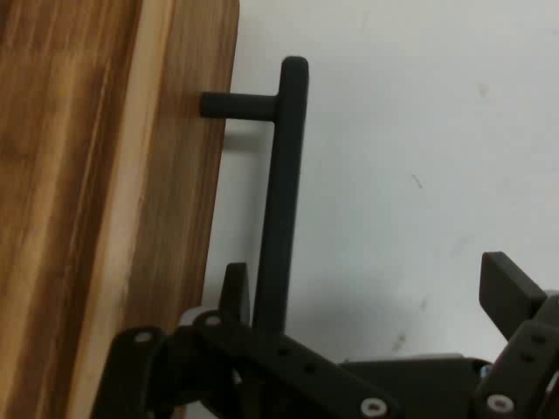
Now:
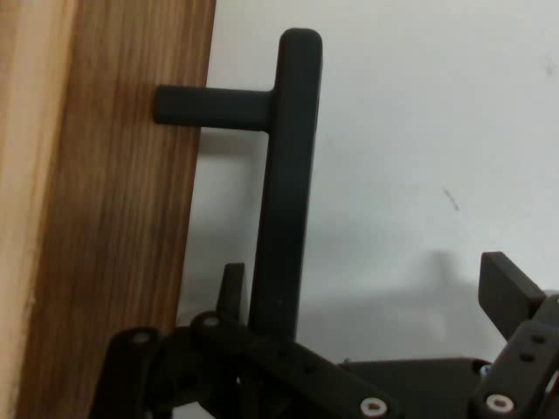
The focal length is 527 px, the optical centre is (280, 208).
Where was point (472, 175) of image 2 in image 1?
[431, 163]
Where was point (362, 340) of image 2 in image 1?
[354, 277]
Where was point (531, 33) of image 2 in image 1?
[470, 68]
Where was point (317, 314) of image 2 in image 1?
[322, 260]
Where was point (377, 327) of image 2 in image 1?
[365, 268]
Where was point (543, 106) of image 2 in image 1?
[479, 116]
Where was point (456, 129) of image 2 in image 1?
[419, 132]
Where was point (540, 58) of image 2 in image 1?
[476, 84]
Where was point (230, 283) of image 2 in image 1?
on the gripper
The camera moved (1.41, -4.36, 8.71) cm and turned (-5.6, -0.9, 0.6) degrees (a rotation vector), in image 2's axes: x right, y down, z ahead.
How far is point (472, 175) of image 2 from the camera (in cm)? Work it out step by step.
In image 1: (431, 163)
Lens distortion: small
Corrected for the turn = (431, 163) rotated by (5.6, 0.9, -0.6) degrees = (441, 109)
Parallax in y = 109 - 175 = -66 px
Pixels from centre = 109 - 208 = -99 px
Depth = (focal length · move down - pixels from centre · move ahead) / parallax = (527 · (-4.36) - (-99) · 8.71) / (-66) = (-2297.72 - (-862.29)) / (-66) = -1435.43 / (-66) = 21.7 cm
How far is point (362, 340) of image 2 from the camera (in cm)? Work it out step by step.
In image 1: (354, 277)
Lens distortion: small
Corrected for the turn = (354, 277) rotated by (5.6, 0.9, -0.6) degrees = (362, 224)
Parallax in y = 224 - 340 = -116 px
Pixels from centre = 224 - 208 = 16 px
Depth = (focal length · move down - pixels from centre · move ahead) / parallax = (527 · (-4.36) - 16 · 8.71) / (-116) = (-2297.72 - 139.36) / (-116) = -2437.08 / (-116) = 21.0 cm
